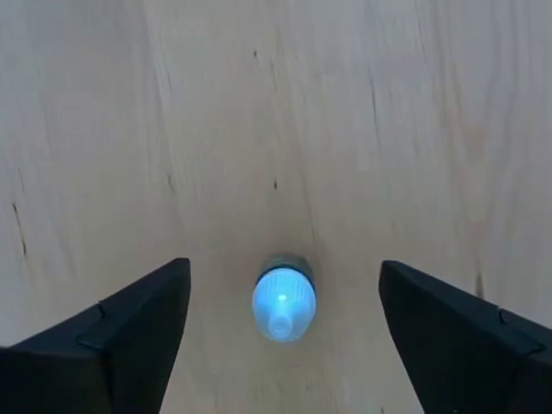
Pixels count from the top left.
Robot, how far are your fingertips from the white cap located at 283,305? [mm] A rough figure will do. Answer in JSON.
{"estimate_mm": 16}
